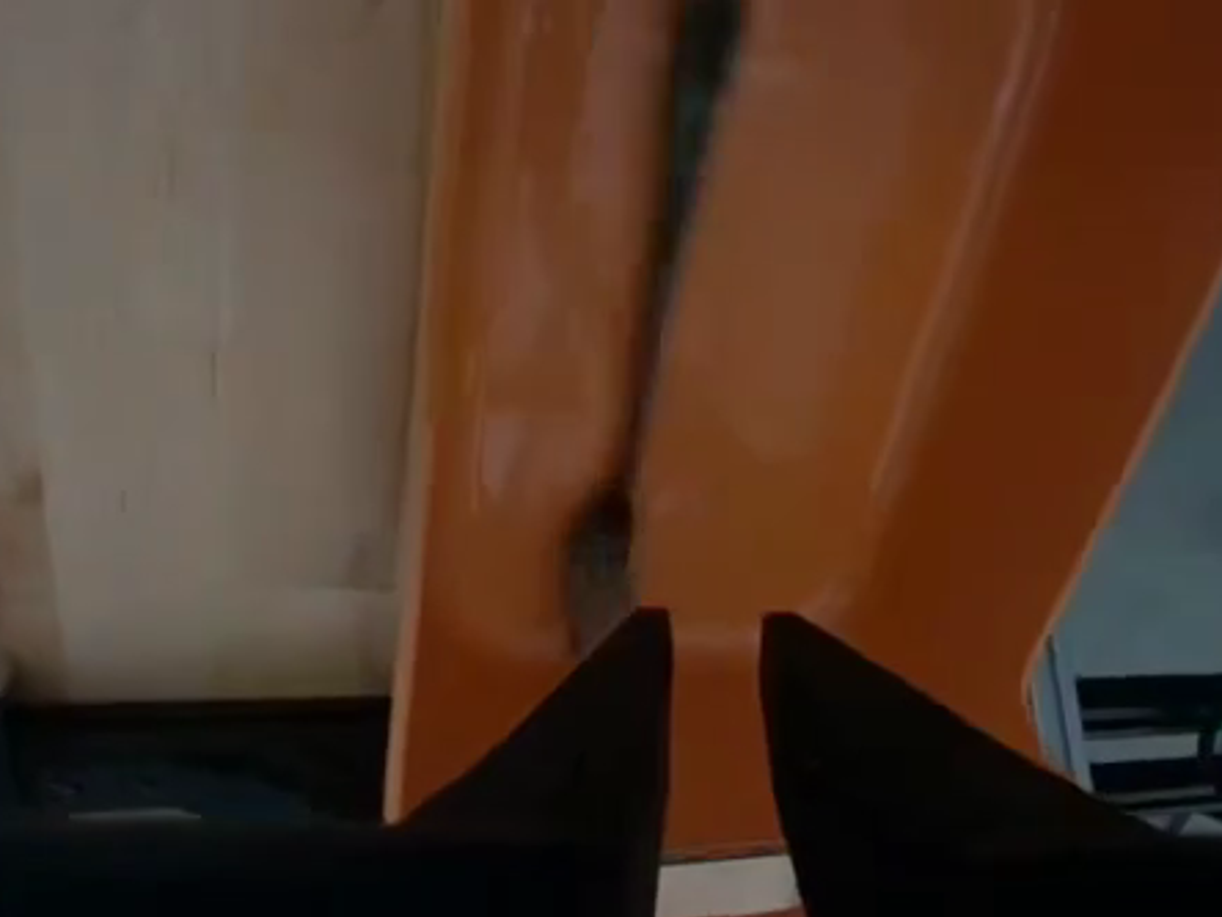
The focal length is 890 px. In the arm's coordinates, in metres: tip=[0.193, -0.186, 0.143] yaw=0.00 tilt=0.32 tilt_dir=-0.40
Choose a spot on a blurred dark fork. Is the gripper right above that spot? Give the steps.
Blurred dark fork: at (683, 166)
Spot straight below the gripper: (514, 324)
Offset right in the image ~ 0.048 m
Offset up in the image ~ 0.039 m
Image right, in the arm's axes = (cos(yaw), sin(yaw)) = (cos(0.00), sin(0.00)) = (1.000, 0.000)
Image up, in the arm's axes = (-sin(yaw), cos(yaw)) = (0.000, 1.000)
Move = offset right * image right + offset up * image up = 0.048 * (1.000, 0.000) + 0.039 * (0.000, 1.000) = (0.048, 0.039) m
New position = tip + move = (0.193, -0.186) + (0.048, 0.039) = (0.241, -0.147) m
Length of the move = sqrt(0.048**2 + 0.039**2) = 0.062 m
Lined up (within 0.02 m)? 0.062 >= 0.02, so no
